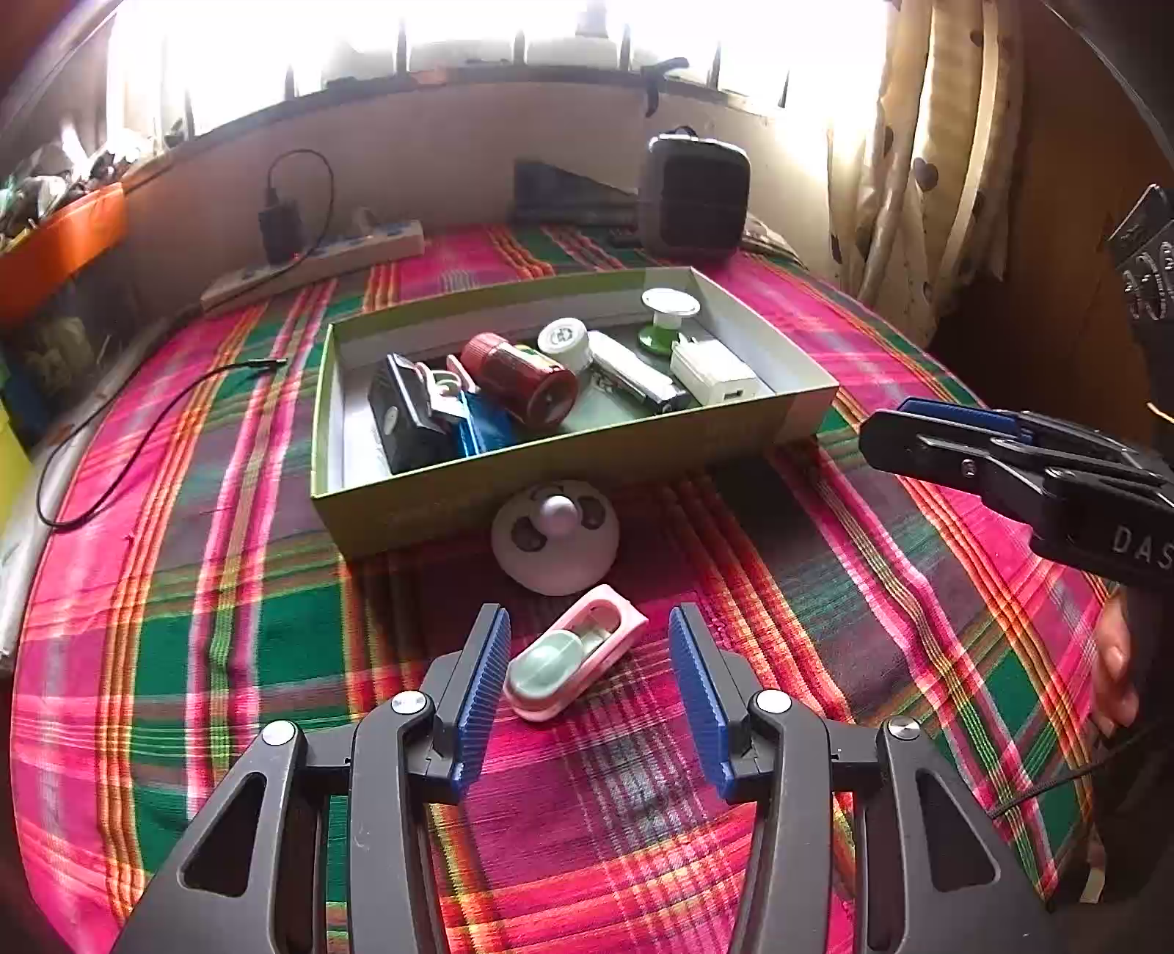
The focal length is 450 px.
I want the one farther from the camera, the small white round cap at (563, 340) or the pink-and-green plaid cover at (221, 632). the small white round cap
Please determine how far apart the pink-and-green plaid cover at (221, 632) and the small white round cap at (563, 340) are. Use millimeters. ~213 millimeters
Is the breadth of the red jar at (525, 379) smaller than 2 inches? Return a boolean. true
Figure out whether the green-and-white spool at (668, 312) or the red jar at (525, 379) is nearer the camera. the red jar
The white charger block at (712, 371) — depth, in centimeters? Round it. ~22 centimeters
